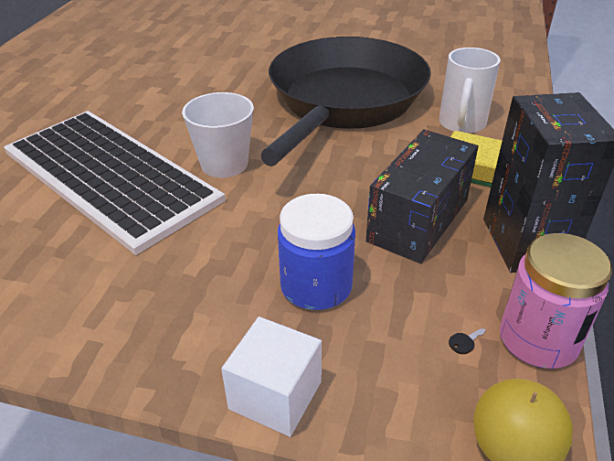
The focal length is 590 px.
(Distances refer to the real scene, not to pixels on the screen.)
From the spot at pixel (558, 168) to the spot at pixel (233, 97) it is 40.3 cm.
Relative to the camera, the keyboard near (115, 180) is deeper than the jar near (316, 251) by 19.1 cm.
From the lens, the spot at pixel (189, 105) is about 73.4 cm away.
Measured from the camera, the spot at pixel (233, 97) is 75.2 cm away.
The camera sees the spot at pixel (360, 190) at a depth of 72.8 cm.
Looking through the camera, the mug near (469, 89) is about 75.9 cm away.
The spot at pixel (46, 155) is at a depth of 77.0 cm.
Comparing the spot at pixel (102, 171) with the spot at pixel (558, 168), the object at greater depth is the spot at pixel (102, 171).
